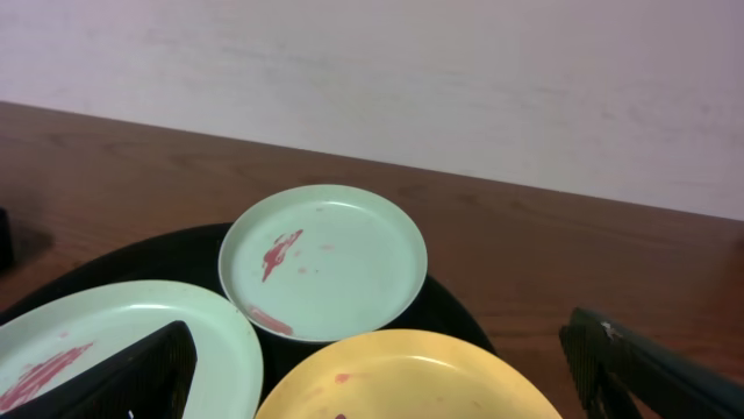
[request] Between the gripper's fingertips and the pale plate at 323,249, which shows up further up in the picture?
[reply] the pale plate at 323,249
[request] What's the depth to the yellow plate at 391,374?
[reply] roughly 26.4 centimeters
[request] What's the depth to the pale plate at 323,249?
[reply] roughly 37.0 centimeters
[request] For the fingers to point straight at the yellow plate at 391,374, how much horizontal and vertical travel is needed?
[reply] right by 1.5 centimeters, down by 14.4 centimeters
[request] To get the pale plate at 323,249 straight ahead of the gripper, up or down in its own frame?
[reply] down
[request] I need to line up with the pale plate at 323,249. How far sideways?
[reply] left by 4.6 centimeters
